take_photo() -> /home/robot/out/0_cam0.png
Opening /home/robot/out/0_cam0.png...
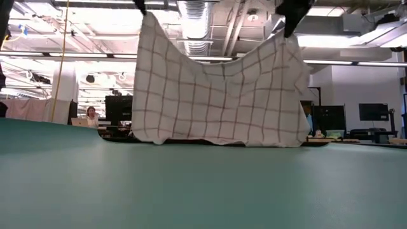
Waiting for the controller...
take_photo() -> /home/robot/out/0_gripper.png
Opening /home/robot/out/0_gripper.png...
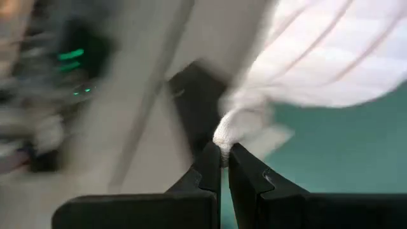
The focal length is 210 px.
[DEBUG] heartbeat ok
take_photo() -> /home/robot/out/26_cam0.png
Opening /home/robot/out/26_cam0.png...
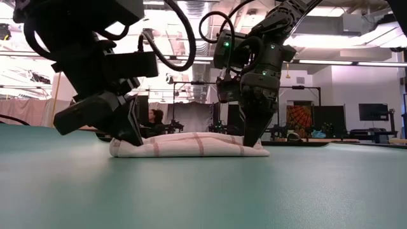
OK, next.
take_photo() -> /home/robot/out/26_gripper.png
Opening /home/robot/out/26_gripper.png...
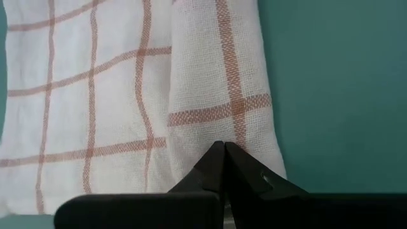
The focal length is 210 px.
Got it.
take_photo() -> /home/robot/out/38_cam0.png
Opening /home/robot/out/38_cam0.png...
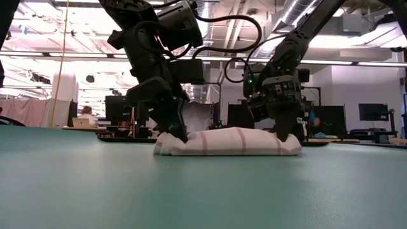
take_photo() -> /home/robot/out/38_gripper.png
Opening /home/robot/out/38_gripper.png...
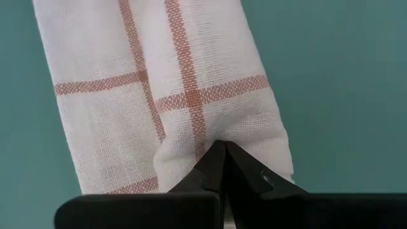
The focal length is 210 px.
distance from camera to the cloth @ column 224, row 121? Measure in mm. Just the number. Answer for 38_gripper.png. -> 112
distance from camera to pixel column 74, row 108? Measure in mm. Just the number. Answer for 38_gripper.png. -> 119
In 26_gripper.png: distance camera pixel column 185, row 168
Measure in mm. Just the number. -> 115
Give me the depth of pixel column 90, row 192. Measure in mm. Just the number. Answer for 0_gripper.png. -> 2038
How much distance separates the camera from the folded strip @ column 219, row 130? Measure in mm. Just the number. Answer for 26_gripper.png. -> 116
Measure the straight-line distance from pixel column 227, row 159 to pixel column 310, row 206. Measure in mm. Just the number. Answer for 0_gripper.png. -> 58
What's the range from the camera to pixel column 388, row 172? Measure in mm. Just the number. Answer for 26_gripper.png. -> 97
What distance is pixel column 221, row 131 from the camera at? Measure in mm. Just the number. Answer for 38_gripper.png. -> 113
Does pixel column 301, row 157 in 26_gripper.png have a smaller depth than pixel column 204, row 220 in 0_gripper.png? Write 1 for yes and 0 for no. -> 0
